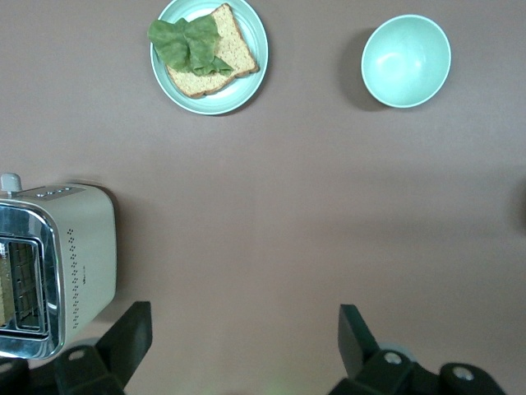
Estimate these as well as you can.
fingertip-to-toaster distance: 41cm
